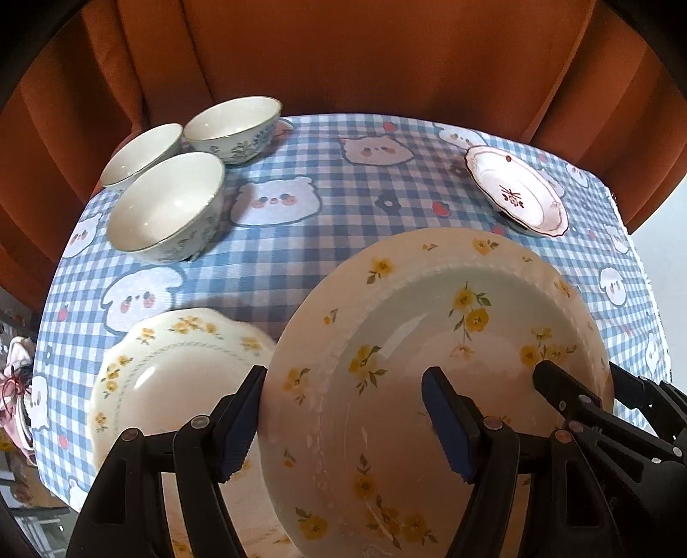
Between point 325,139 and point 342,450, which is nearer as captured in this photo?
point 342,450

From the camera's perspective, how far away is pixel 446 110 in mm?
349

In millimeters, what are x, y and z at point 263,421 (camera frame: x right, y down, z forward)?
(-31, 46, 90)

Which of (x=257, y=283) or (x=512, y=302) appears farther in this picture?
(x=257, y=283)

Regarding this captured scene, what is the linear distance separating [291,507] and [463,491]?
82mm

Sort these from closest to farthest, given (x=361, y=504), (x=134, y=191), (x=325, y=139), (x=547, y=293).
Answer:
(x=361, y=504)
(x=547, y=293)
(x=134, y=191)
(x=325, y=139)

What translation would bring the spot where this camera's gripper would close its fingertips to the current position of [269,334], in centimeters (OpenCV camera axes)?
(-6.2, -0.8, 7.6)

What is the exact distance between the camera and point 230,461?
0.064 m

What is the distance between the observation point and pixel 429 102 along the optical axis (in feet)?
1.112

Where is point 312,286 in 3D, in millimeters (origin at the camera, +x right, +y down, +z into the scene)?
(-29, -12, 227)

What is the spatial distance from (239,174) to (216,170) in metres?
0.103

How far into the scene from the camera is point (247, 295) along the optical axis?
0.219m

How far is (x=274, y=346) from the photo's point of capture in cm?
16.4

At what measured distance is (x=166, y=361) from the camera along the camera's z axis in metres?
0.174

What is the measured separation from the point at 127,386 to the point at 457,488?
0.248 meters

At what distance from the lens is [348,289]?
0.368ft

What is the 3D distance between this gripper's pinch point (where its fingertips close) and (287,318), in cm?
9.8

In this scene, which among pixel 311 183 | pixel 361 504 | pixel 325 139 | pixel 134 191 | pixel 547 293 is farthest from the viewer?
pixel 325 139

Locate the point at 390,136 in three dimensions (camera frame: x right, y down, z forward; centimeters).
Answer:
(6.6, -25.0, 34.3)

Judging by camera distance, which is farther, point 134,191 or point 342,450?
point 134,191

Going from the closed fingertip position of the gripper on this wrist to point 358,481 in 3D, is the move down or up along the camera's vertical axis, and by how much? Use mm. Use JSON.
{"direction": "down", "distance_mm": 42}

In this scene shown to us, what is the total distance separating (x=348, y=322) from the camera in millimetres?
107

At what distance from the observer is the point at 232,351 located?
173 millimetres

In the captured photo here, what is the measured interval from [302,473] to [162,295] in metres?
0.220

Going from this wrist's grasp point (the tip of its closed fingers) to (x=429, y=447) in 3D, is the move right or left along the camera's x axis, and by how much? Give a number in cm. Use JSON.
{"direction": "right", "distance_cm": 3.9}

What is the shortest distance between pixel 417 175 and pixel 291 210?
168 millimetres

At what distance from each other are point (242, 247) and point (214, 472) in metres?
0.220
